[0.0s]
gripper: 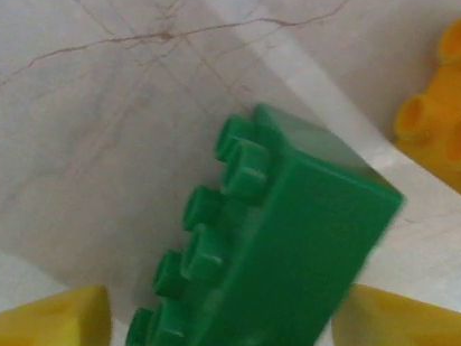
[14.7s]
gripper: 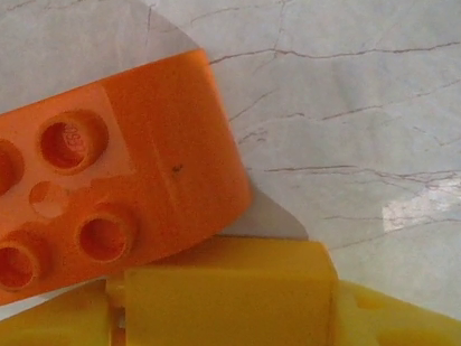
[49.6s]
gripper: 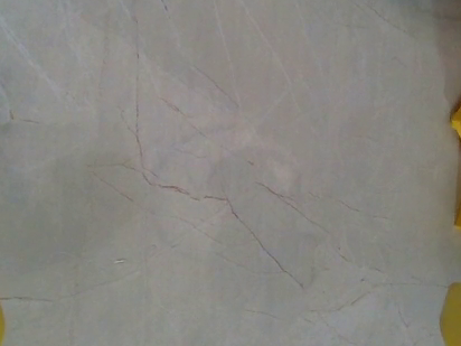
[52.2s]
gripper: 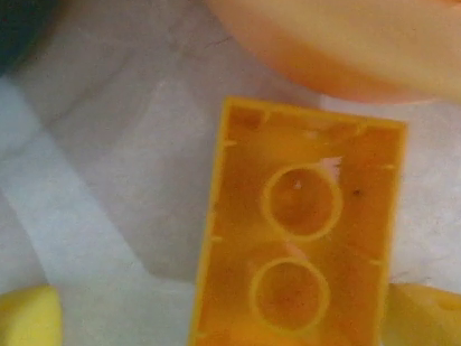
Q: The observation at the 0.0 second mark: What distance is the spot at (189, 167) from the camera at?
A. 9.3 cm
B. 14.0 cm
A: A
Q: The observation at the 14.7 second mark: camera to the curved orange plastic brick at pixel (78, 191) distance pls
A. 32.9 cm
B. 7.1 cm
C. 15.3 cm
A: B
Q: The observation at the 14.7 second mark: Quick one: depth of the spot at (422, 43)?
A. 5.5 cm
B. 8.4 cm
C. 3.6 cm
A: B
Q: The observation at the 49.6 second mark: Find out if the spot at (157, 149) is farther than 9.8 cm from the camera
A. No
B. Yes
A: B
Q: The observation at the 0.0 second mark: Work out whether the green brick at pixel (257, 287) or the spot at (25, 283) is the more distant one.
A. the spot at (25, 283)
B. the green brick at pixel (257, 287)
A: A
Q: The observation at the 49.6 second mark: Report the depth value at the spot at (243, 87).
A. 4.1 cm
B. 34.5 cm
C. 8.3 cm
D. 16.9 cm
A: D
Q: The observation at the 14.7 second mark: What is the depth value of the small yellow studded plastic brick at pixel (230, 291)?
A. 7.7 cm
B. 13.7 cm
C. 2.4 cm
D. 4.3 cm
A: A
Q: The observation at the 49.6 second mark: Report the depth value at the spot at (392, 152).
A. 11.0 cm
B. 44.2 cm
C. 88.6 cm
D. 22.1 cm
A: D
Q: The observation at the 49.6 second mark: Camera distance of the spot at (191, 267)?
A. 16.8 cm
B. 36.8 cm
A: A
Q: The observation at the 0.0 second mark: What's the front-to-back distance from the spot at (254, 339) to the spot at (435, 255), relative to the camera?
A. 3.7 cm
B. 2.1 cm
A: A
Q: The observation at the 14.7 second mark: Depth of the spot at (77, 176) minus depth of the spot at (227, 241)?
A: -2.0 cm
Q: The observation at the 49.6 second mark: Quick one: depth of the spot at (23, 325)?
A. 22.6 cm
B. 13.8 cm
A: B
